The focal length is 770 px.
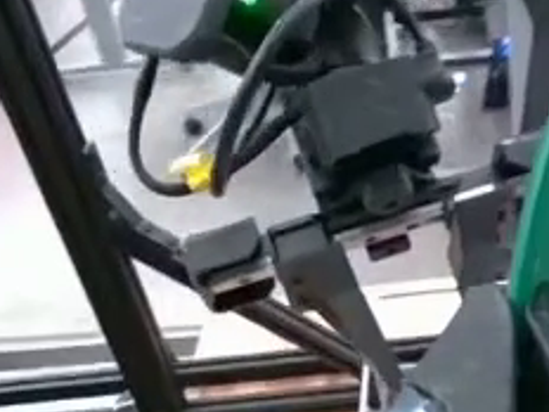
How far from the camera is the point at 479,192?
1.135ft

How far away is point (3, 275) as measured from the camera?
2.564m

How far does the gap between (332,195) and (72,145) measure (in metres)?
0.314

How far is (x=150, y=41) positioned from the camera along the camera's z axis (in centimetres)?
34.5

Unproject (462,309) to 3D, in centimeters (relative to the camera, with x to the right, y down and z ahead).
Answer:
(2.3, 1.3, 9.4)

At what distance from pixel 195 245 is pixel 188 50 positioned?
8.4 cm

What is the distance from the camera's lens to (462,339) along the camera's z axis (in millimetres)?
84

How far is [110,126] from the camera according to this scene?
10.570ft

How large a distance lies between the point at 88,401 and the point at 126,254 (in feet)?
0.711

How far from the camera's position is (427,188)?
1.159ft

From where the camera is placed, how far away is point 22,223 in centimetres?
282.9

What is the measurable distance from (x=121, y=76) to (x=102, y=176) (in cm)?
318.7

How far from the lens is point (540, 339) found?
3.24 inches

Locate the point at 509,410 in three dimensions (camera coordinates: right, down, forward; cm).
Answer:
(2.1, 1.9, 6.8)

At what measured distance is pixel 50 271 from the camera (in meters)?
2.542

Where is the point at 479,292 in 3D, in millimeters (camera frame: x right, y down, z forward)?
(27, 11, 99)

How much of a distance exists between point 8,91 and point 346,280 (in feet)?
1.113
